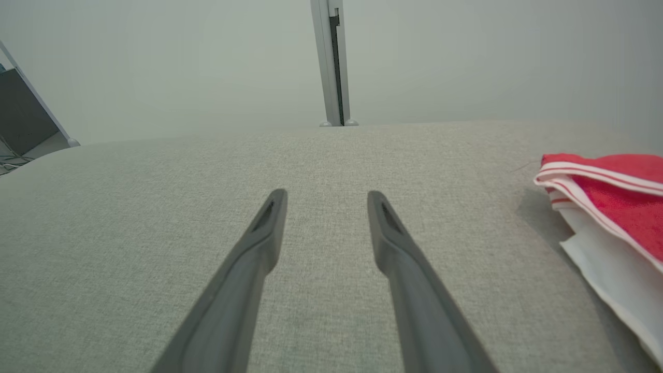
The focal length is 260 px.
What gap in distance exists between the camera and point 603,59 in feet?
1.67

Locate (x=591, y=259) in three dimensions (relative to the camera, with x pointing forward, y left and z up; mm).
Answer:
(162, -175, -51)

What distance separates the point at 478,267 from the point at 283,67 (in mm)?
623

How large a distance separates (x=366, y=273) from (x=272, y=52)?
0.61m

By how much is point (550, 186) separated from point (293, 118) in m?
0.62

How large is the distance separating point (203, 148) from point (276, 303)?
305 mm

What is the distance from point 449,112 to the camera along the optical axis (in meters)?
0.65

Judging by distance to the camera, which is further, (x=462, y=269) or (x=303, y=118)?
(x=303, y=118)

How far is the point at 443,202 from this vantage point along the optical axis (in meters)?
0.23

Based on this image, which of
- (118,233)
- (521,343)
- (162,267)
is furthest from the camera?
(118,233)

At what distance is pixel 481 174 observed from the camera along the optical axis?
0.835 feet

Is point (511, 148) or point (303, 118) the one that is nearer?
point (511, 148)

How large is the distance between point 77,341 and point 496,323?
27.8 centimetres

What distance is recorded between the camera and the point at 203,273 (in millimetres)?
196

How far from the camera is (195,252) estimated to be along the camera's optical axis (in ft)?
0.70

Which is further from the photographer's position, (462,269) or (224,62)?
(224,62)

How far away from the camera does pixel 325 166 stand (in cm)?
29.9

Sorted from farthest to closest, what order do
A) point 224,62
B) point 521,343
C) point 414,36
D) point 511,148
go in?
point 224,62 → point 414,36 → point 511,148 → point 521,343

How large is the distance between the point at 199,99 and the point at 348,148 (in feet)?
1.96

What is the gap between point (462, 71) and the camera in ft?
1.91

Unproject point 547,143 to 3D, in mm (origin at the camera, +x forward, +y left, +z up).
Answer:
(294, -258, 48)

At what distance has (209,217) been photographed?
247 millimetres

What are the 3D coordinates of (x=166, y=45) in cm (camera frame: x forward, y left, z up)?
(65.0, 42.7, 36.2)
